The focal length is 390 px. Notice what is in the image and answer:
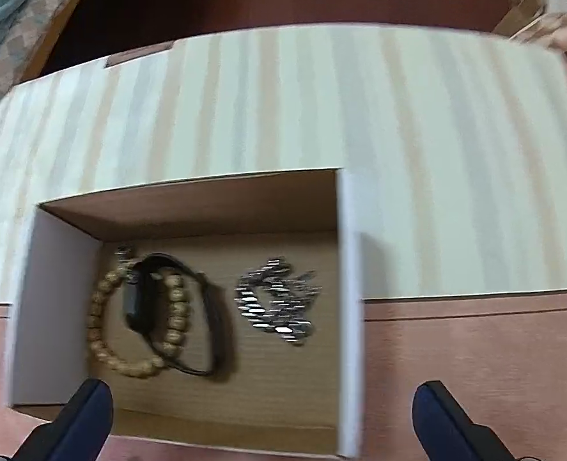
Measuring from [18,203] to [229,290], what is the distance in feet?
0.747

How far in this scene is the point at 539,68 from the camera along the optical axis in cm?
25.6

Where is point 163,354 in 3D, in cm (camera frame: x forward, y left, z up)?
(21.5, 7.0, -7.2)

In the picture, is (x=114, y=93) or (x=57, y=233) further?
(x=114, y=93)

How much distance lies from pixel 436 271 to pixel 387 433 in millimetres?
96

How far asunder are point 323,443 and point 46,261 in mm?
183

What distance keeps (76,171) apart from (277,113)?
6.76 inches

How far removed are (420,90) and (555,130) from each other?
0.107m

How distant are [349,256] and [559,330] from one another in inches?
5.98

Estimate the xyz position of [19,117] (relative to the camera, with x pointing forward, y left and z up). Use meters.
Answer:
(0.346, 0.282, 0.132)

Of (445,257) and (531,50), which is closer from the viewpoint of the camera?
(445,257)

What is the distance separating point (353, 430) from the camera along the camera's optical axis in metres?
0.131

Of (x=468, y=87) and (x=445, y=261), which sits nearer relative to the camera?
(x=445, y=261)

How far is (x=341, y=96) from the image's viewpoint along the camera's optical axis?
27.1cm

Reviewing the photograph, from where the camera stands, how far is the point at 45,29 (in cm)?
50.2

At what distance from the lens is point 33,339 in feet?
0.609

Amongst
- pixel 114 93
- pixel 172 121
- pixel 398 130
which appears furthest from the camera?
pixel 114 93

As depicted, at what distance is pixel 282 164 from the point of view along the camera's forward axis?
0.259m

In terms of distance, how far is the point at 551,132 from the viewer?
0.770 feet

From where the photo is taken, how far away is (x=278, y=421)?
0.657ft

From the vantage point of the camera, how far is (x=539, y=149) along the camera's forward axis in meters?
0.231

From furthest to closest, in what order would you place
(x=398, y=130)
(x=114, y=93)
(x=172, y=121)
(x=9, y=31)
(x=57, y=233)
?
(x=9, y=31) > (x=114, y=93) > (x=172, y=121) > (x=398, y=130) > (x=57, y=233)

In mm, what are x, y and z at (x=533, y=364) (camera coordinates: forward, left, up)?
(185, -147, -73)
